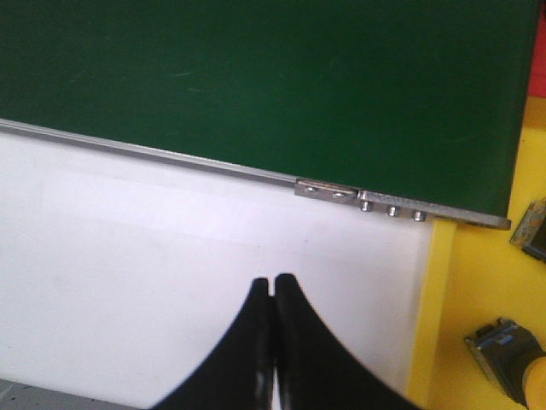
[request] I'm trying to figure out if pixel [233, 143] or pixel [535, 207] is closer to the camera. Which?
[reply] pixel [233, 143]
[request] how far apart pixel [263, 171] and pixel [163, 21]
Answer in m. A rough figure will do. Leave out the unit.
[reply] 0.10
[request] Relative to pixel [163, 21], how far back does pixel [116, 369] sit? Answer in m. A rough figure will do. Leave out the unit.
[reply] 0.06
[request] How far would I have to move to get from pixel [535, 207] to pixel [210, 325] in a straight line? Answer in m. A rough figure will do. Leave out the unit.
[reply] 0.23
[request] Depth-wise, which is further back, pixel [210, 325] or pixel [263, 171]?
[reply] pixel [210, 325]
[request] What's the camera depth reading for pixel [544, 196]? Answer in m. A rough figure will do. Leave out the unit.
[reply] 0.28
[request] Pixel [233, 143] to pixel [544, 196], how far? Answer in m. A rough figure will do. Leave out the unit.
[reply] 0.21
